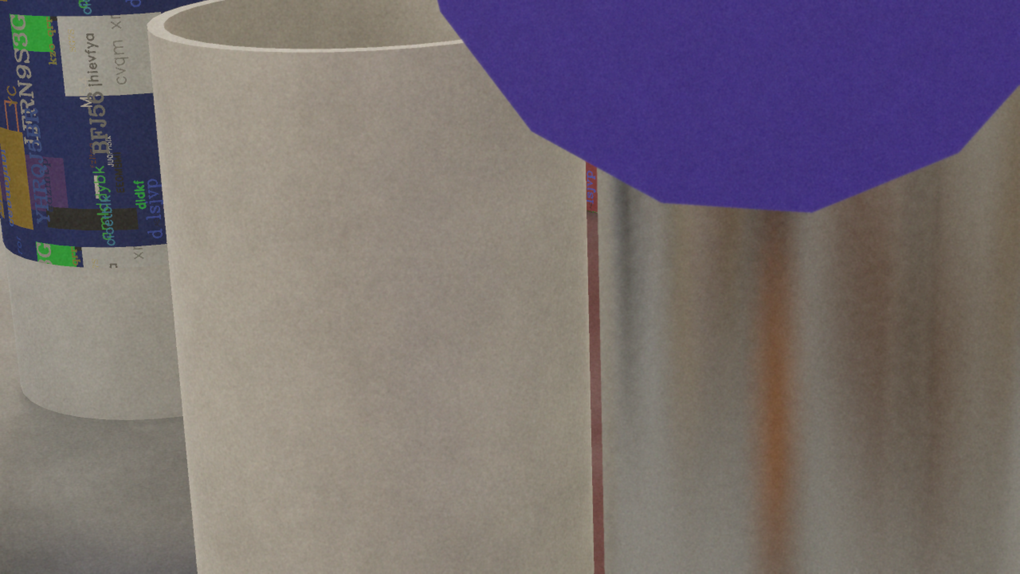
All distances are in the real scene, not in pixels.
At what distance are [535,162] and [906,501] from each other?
147 millimetres

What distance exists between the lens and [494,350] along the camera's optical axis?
32.6 centimetres

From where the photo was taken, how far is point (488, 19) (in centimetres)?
17.4

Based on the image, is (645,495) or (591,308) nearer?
(645,495)

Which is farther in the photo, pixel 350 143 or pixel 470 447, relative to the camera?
pixel 470 447

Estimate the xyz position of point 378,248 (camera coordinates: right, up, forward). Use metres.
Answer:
(-0.022, 0.007, 0.314)

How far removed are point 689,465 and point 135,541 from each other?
0.228m

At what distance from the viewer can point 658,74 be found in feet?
0.555

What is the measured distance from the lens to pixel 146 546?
392mm

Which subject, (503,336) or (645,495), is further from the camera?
(503,336)

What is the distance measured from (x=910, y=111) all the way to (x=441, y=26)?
22.5cm

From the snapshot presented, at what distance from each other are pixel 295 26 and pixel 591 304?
0.187 metres

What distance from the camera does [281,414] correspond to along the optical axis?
1.070ft

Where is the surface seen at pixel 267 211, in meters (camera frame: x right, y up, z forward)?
(-0.041, 0.013, 0.315)

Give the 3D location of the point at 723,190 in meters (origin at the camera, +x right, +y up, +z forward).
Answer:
(0.020, 0.009, 0.170)

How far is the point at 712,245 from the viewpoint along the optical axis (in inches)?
7.21

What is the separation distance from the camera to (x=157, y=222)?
449mm

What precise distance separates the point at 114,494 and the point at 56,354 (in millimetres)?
59

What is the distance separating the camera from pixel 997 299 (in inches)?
7.31

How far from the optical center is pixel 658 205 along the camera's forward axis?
0.188m

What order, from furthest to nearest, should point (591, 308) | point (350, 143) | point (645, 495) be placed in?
point (591, 308) > point (350, 143) > point (645, 495)

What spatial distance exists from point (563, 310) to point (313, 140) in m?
0.060

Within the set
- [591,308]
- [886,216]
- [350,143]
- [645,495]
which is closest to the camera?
[886,216]
